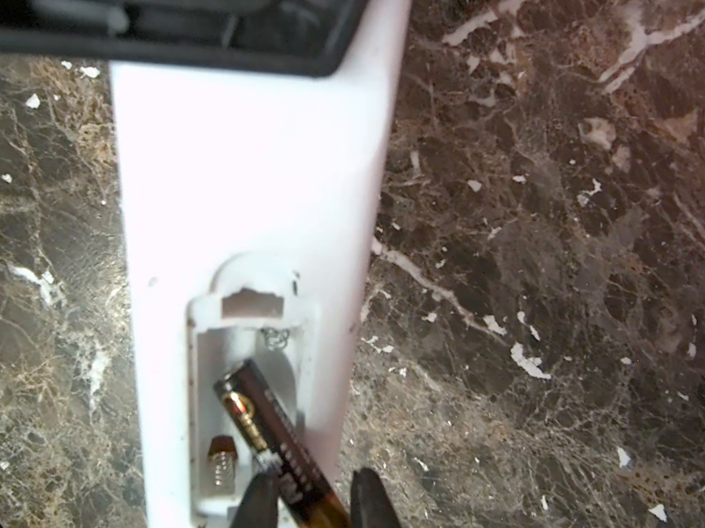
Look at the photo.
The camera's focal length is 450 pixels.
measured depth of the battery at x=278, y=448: 9 cm
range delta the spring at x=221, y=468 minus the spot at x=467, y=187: -10 cm
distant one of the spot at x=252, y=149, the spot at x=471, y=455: The spot at x=471, y=455
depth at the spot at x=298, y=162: 8 cm
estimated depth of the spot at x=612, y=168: 22 cm
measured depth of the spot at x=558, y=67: 21 cm
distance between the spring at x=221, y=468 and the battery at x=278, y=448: 3 cm
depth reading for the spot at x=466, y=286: 22 cm
